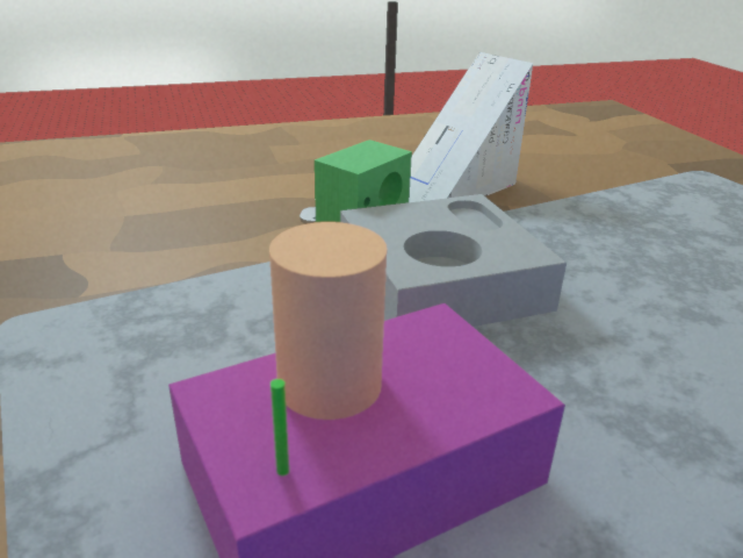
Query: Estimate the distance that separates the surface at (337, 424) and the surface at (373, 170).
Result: 246 millimetres
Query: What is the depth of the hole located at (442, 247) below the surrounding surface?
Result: 19 millimetres
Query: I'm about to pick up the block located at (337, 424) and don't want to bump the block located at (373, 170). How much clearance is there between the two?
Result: 150 millimetres
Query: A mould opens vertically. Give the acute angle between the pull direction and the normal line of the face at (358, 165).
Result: 0°
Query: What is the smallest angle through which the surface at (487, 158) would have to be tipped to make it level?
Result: 90°
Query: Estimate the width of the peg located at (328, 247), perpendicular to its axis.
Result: 43 millimetres
